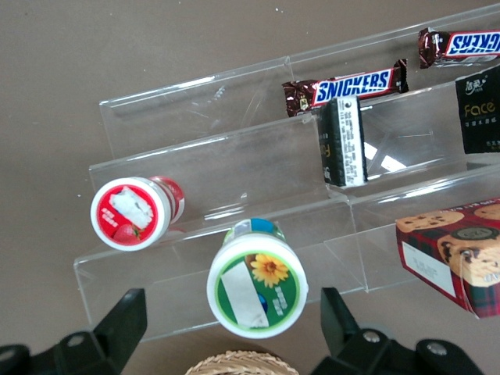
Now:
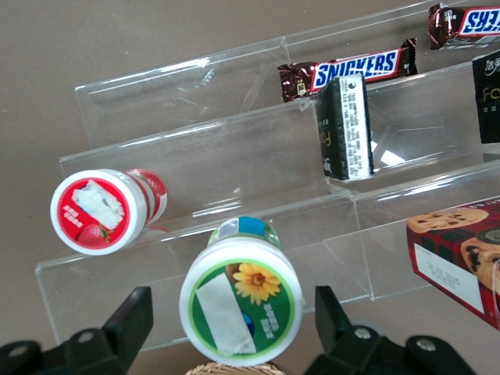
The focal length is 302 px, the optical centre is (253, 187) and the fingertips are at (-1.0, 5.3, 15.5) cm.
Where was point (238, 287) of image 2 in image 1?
[254, 273]
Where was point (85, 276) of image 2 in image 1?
[117, 269]
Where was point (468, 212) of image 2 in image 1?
[448, 214]
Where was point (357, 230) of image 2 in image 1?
[354, 232]
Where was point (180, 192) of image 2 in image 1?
[195, 197]
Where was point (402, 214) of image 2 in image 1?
[393, 216]
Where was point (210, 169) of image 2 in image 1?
[222, 177]
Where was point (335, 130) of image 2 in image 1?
[334, 143]
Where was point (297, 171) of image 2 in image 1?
[300, 178]
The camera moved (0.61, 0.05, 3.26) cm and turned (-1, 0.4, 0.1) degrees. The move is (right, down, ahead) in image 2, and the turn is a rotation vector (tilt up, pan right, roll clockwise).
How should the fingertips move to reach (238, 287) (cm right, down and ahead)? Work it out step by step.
In image 1: (254, 273)
Lens distortion: small
Corrected for the turn = (254, 273) rotated by (1, -0.4, -0.1) degrees = (252, 267)
Parallax in y = 267 − 287 = -20 px
Pixels from centre = 267 − 187 = 80 px
Depth = (focal length × move down − pixels from centre × move ahead) ÷ parallax = (302 × 0.05 − 80 × 3.26) ÷ (-20) = (15.1 − 260.8) ÷ (-20) = -245.7 ÷ (-20) = 12.3 cm
Right of the camera = (x − centre x) × depth ÷ focal length = (238 − 253) × 12.3 ÷ 302 = -0.6 cm
Down from the camera = (y − centre y) × depth ÷ focal length = (287 − 187) × 12.3 ÷ 302 = 4.1 cm
Offset = (right, down, depth) − fingertips = (-0.6, 4.1, 12.3) − (-1.0, 5.3, 15.5) = (0.4, -1.2, -3.2) cm
Between the fingers? maybe
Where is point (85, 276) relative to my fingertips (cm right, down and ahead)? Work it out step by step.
In image 1: (117, 269)
Lens distortion: small
Corrected for the turn = (117, 269) rotated by (1, -0.4, -0.1) degrees = (115, 264)
Parallax in x = 115 − 85 = 30 px
Pixels from centre = 115 − 253 = -138 px
Depth = (focal length × move right − pixels from centre × move ahead) ÷ parallax = (302 × 0.61 − (-138) × 3.26) ÷ 30 = (184.22 − (-449.88)) ÷ 30 = 634.1 ÷ 30 = 21.1 cm
Right of the camera ≈ -11.9 cm
Down from the camera ≈ 6.2 cm
Offset = (right, down, depth) − fingertips = (-11.9, 6.2, 21.1) − (-1.0, 5.3, 15.5) = (-10.9, 0.9, 5.6) cm
Between the fingers? no
